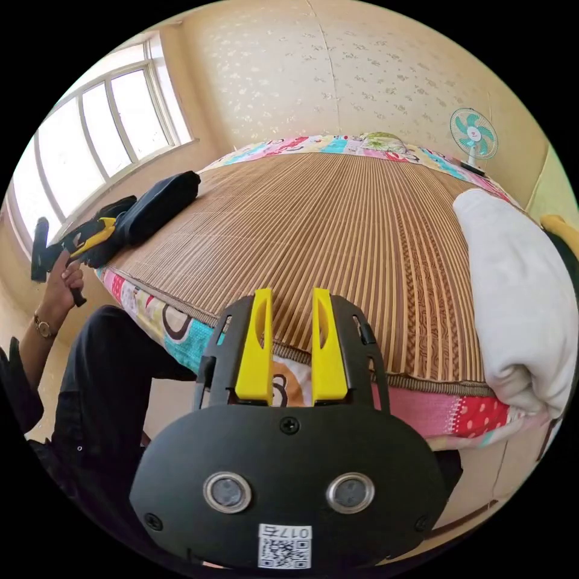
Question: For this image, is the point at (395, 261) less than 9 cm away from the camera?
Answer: No

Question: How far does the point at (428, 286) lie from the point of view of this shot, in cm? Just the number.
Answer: 15.9

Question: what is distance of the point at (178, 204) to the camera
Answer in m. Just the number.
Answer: 0.407

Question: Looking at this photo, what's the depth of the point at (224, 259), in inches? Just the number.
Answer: 9.3

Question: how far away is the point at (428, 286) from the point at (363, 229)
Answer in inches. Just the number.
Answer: 5.2

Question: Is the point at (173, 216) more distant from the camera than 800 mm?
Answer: No

